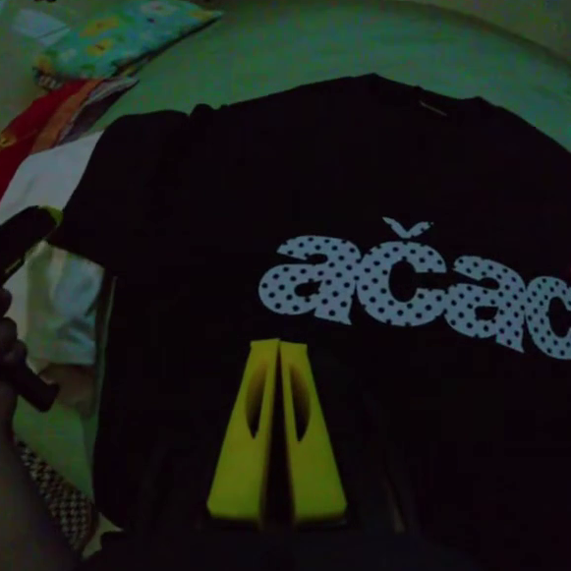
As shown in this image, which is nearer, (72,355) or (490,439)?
(490,439)

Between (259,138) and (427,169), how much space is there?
0.272 m

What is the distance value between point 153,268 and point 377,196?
1.114ft

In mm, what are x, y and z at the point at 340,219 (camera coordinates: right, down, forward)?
(74, -92, 378)

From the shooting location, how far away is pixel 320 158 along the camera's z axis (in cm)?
42.0

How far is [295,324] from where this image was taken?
0.333 m

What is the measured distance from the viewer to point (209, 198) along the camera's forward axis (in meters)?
0.423

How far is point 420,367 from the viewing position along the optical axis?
0.284 meters

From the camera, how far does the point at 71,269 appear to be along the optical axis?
0.374m

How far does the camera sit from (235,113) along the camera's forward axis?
0.504m

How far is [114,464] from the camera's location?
11.92 inches

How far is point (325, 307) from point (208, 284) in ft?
0.527

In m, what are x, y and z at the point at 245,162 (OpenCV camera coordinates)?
(-0.064, -0.203, 0.440)

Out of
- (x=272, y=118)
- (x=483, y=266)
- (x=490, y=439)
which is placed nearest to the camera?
(x=490, y=439)

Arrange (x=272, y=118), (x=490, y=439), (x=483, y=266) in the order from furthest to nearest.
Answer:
(x=272, y=118) > (x=483, y=266) > (x=490, y=439)

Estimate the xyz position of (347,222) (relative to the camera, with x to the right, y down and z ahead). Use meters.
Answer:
(0.083, -0.087, 0.374)

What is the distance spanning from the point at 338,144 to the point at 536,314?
1.229ft

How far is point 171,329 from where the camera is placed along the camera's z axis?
0.359m

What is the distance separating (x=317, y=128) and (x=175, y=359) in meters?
0.427

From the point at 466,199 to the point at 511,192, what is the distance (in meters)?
0.087

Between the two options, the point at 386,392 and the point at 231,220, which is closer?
the point at 386,392

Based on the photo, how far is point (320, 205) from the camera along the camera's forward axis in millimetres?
390

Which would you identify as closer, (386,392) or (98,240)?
(386,392)
